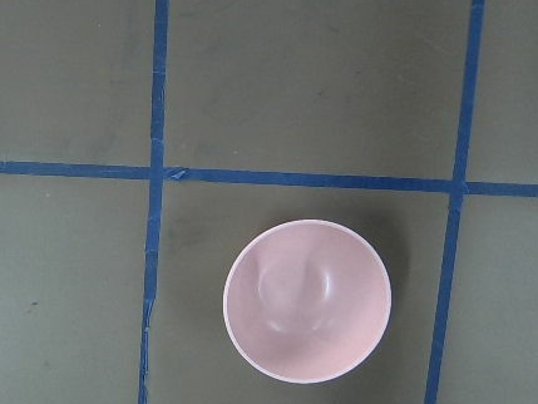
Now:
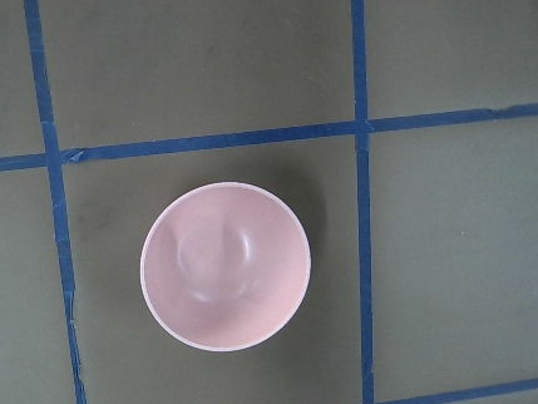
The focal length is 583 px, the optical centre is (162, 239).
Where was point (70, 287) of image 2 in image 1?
[151, 296]
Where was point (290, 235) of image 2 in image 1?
[373, 281]
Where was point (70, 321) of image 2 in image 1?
[145, 328]
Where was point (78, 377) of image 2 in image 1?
[143, 382]
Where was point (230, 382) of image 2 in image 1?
out of view
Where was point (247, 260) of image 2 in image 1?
[325, 298]
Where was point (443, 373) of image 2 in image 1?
out of view
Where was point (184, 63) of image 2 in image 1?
[294, 102]
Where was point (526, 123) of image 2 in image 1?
out of view
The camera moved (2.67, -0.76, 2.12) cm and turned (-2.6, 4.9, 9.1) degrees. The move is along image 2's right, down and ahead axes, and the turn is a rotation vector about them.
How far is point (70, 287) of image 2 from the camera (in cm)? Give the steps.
In image 1: (151, 296)
Lens distortion: small
Without the rotation = (151, 296) rotated by (2.6, -4.9, -9.1) degrees = (108, 275)
Parallax in x = 108 − 70 = 38 px
Pixels from centre = 108 − 162 = -54 px
Depth = (focal length × move right − pixels from centre × move ahead) / parallax = (583 × 2.67 − (-54) × 2.12) / 38 = (1556.61 − (-114.48)) / 38 = 1671.09 / 38 = 44.0 cm
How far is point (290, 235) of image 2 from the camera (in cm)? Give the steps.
In image 1: (373, 281)
Lens distortion: small
Without the rotation = (373, 281) rotated by (2.6, -4.9, -9.1) degrees = (320, 225)
Parallax in x = 320 − 290 = 30 px
Pixels from centre = 320 − 162 = 158 px
Depth = (focal length × move right − pixels from centre × move ahead) / parallax = (583 × 2.67 − 158 × 2.12) / 30 = (1556.61 − 334.96) / 30 = 1221.65 / 30 = 40.7 cm
